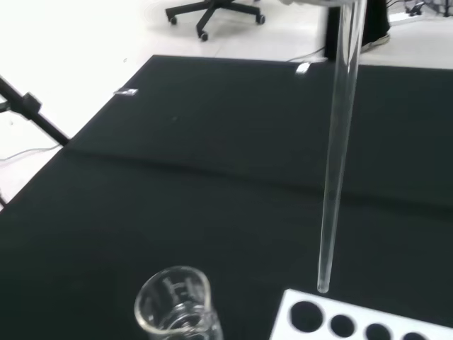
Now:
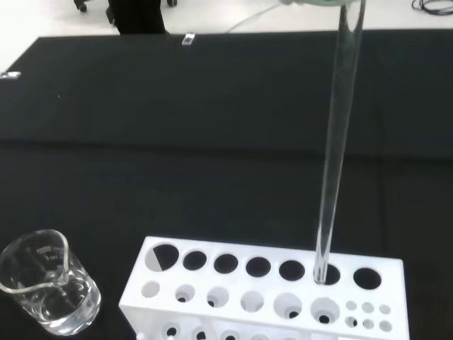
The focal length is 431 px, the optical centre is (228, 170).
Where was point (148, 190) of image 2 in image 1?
[267, 227]
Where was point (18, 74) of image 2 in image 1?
[135, 91]
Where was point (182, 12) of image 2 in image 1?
[269, 31]
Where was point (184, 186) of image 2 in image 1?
[304, 228]
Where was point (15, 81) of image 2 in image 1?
[132, 98]
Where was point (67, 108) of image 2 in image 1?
[182, 131]
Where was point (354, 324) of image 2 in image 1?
out of view
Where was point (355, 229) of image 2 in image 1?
out of view
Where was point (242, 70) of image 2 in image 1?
[361, 107]
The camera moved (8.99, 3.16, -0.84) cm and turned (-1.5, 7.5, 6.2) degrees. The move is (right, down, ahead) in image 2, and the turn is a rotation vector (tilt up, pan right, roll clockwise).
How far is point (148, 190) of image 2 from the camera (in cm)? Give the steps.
In image 1: (267, 227)
Lens distortion: small
With the camera's turn undone = (267, 227) rotated by (1.5, -7.5, -6.2) degrees = (216, 214)
Parallax in x = 216 - 148 = 68 px
Pixels from centre = 216 - 228 = -12 px
Depth = (focal length * move right - pixels from centre * move ahead) / parallax = (431 * 8.99 - (-12) * (-0.84)) / 68 = (3874.69 - 10.08) / 68 = 3864.61 / 68 = 56.8 cm
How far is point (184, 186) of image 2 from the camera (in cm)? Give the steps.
In image 1: (304, 228)
Lens distortion: small
With the camera's turn undone = (304, 228) rotated by (1.5, -7.5, -6.2) degrees = (252, 210)
Parallax in x = 252 - 184 = 68 px
Pixels from centre = 252 - 228 = 24 px
Depth = (focal length * move right - pixels from centre * move ahead) / parallax = (431 * 8.99 - 24 * (-0.84)) / 68 = (3874.69 - (-20.16)) / 68 = 3894.85 / 68 = 57.3 cm
